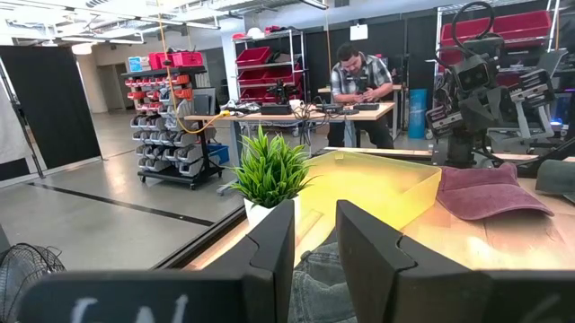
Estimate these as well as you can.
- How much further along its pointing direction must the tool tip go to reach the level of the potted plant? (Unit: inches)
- 11.9 inches
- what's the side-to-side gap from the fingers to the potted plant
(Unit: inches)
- left: 1.4 inches
